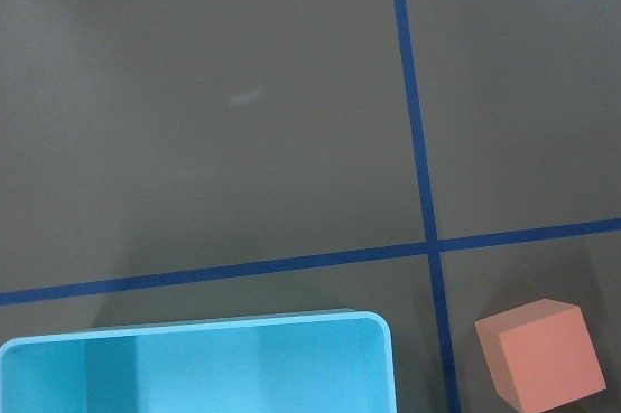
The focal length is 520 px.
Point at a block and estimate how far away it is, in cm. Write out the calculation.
Position in the image: (537, 346)
Endpoints: (491, 372), (590, 339)
Apparent span = sqrt((590 - 491)**2 + (372 - 339)**2) = 104 px
True span ~ 7.7 cm
Depth = focal length * true span / apparent span = 520 * 7.7 / 104 = 38.5 cm
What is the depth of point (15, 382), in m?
0.326
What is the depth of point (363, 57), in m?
0.444
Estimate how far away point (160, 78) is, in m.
0.438
